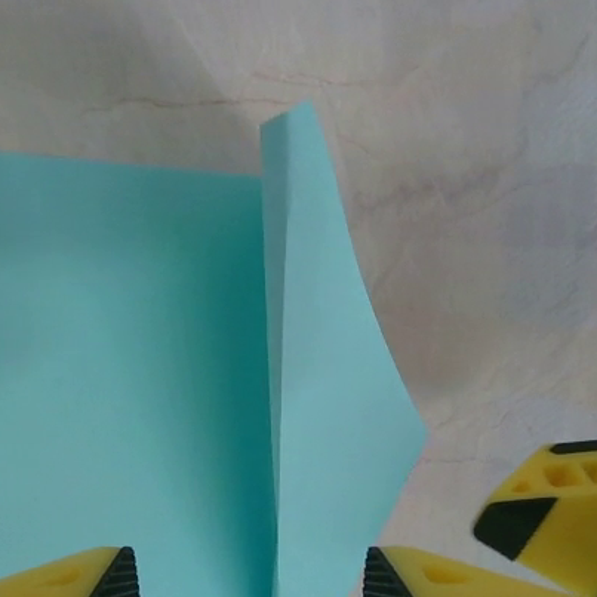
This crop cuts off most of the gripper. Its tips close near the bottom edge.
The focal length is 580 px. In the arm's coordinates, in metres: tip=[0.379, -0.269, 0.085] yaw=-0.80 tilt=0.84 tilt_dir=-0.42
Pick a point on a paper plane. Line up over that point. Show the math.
Paper plane: at (120, 369)
Spot straight below the gripper: (53, 475)
Error right in the picture: about 0.019 m
Error up in the picture: about 0.024 m
Picture right, in the arm's axes = (cos(yaw), sin(yaw)) = (cos(-0.80), sin(-0.80)) = (0.697, -0.717)
Picture up, in the arm's axes = (-sin(yaw), cos(yaw)) = (0.717, 0.697)
Move = error right * picture right + error up * picture up = 0.019 * (0.697, -0.717) + 0.024 * (0.717, 0.697) = (0.030, 0.003) m
Goal = tip + move = (0.379, -0.269) + (0.030, 0.003) = (0.409, -0.266) m
Distance to move = sqrt(0.030^2 + 0.003^2) = 0.030 m
Already lined up (within 0.02 m)? 0.030 >= 0.02, so no
